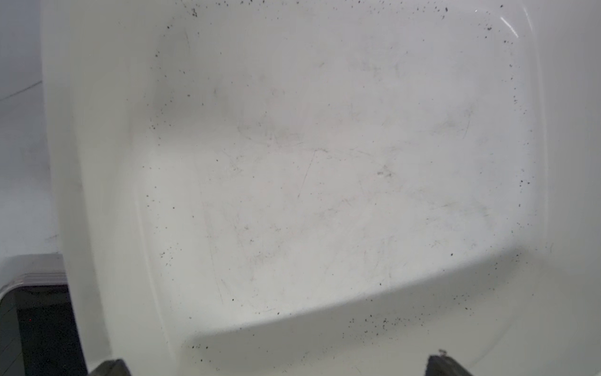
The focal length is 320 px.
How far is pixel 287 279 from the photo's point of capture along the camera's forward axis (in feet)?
0.69

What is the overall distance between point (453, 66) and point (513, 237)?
15.4 cm

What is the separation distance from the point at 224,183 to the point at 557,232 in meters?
0.29

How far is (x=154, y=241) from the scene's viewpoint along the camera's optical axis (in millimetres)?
171

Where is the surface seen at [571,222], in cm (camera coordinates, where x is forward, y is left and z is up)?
(29.2, -22.2, -2.7)

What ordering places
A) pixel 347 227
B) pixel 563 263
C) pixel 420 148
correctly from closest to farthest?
pixel 347 227 → pixel 420 148 → pixel 563 263

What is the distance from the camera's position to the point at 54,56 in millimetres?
90

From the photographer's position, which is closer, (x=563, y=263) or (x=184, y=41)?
(x=184, y=41)

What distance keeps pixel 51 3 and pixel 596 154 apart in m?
0.36

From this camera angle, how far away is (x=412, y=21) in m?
0.24

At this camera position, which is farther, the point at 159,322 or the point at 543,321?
the point at 543,321

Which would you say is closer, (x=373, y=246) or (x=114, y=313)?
(x=114, y=313)

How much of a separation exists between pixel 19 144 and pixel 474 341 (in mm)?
324

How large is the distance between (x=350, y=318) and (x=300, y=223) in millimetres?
77

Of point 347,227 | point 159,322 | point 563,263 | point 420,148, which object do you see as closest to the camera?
point 159,322

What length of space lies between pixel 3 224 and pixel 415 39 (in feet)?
0.92

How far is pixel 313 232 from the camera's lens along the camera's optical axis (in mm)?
217

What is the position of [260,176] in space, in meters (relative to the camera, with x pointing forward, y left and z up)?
(0.199, 0.026, 0.006)

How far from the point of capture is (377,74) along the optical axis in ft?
0.77

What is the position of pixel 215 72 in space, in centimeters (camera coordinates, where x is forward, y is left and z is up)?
(18.4, 5.1, 6.4)

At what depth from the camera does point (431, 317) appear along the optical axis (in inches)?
10.49

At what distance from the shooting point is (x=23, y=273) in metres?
0.15

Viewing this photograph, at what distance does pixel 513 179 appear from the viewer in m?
0.30
